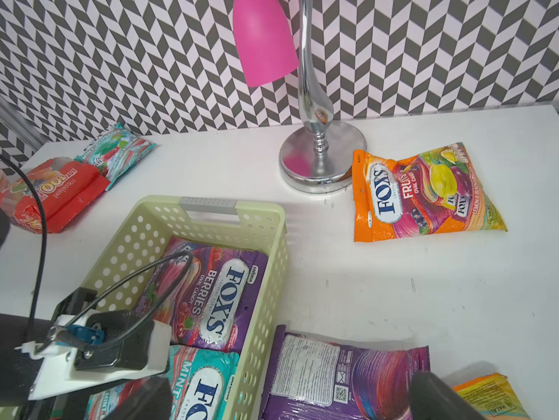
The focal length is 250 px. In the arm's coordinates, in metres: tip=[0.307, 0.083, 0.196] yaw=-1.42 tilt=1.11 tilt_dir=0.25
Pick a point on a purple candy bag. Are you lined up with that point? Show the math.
Purple candy bag: pixel (335, 404)
Spot straight below the gripper: (316, 418)
Gap right in the picture ≈ 0.019 m
Gap up in the picture ≈ 0.009 m
Picture right, in the arm's axes = (cos(yaw), sin(yaw)) = (cos(-1.42), sin(-1.42)) = (0.150, -0.989)
Picture up, in the arm's axes = (-sin(yaw), cos(yaw)) = (0.989, 0.150)
Move = gap right × picture right + gap up × picture up = 0.019 × (0.150, -0.989) + 0.009 × (0.989, 0.150) = (0.012, -0.017) m
Goal = tip + move = (0.307, 0.083) + (0.012, -0.017) = (0.319, 0.066) m
Length of the move = √(0.012² + (-0.017)²) = 0.021 m
Lined up (within 0.02 m)? 0.021 ≥ 0.02, so no
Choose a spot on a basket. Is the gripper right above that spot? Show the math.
Basket: pixel (219, 221)
Spot straight below the gripper: (316, 418)
Gap right in the picture ≈ -0.106 m
Gap up in the picture ≈ 0.198 m
Picture right, in the arm's axes = (cos(yaw), sin(yaw)) = (cos(-1.42), sin(-1.42)) = (0.150, -0.989)
Picture up, in the arm's axes = (-sin(yaw), cos(yaw)) = (0.989, 0.150)
Move = gap right × picture right + gap up × picture up = -0.106 × (0.150, -0.989) + 0.198 × (0.989, 0.150) = (0.180, 0.135) m
Goal = tip + move = (0.307, 0.083) + (0.180, 0.135) = (0.487, 0.218) m
Length of the move = √(0.180² + 0.135²) = 0.225 m
Lined up (within 0.02 m)? 0.225 ≥ 0.02, so no
